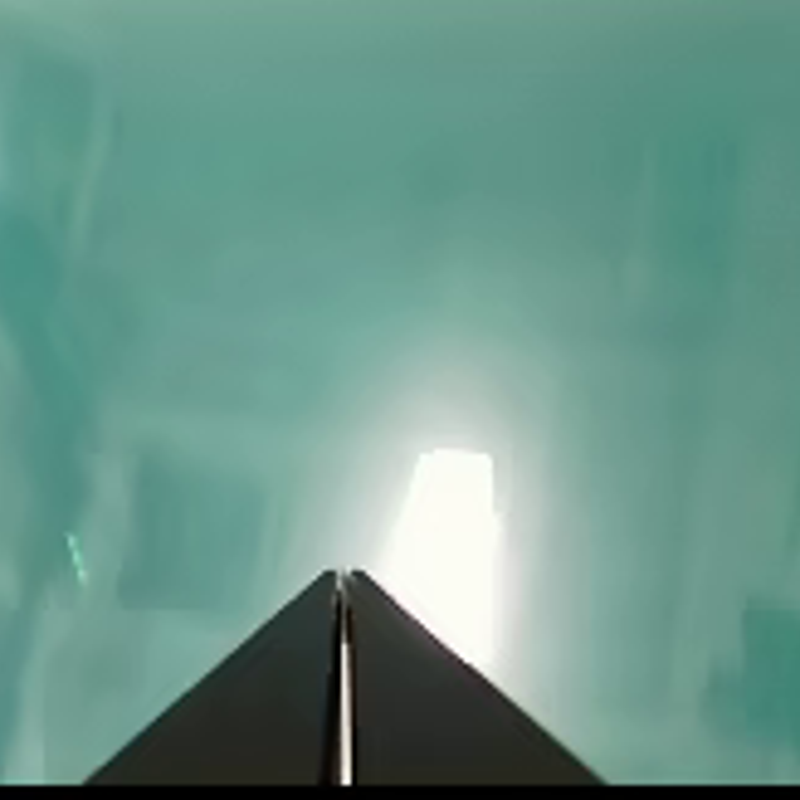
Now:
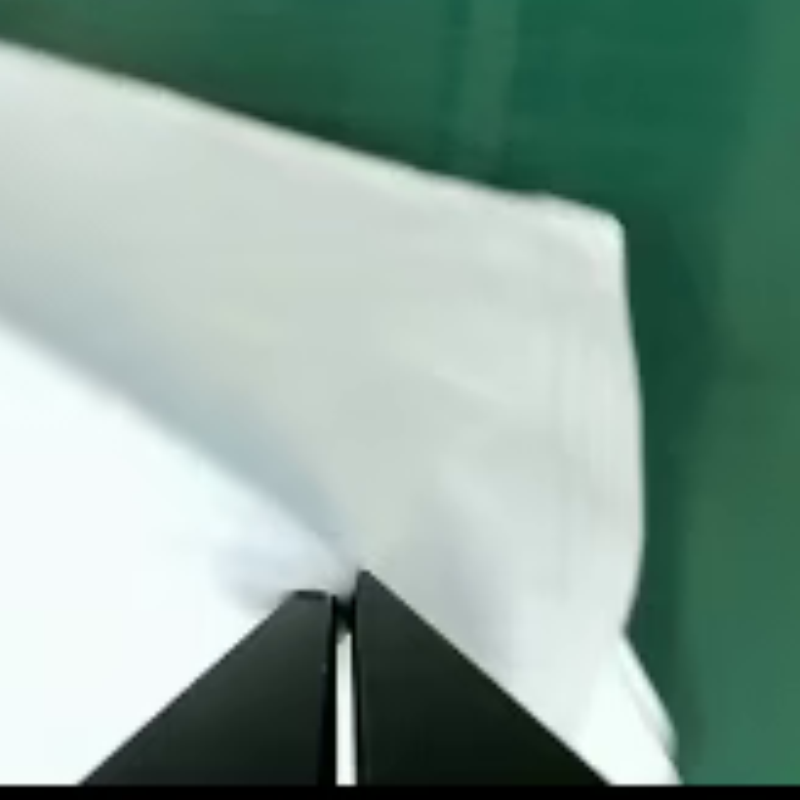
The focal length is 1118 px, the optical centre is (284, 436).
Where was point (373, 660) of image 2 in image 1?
on the gripper
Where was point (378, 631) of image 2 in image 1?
on the gripper
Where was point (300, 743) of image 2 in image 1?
on the gripper
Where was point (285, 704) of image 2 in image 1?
on the gripper
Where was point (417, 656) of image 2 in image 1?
on the gripper
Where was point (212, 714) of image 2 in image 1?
on the gripper
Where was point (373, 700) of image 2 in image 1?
on the gripper
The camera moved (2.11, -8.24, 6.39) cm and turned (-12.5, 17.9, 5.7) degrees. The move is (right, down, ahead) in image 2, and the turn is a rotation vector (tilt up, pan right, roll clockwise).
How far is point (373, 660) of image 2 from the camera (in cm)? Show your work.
In image 1: it moves with the camera, so can't triangulate
Depth by eye ≈ 13.4 cm
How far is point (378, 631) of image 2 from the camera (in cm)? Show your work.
In image 1: it moves with the camera, so can't triangulate
Depth by eye ≈ 14.1 cm
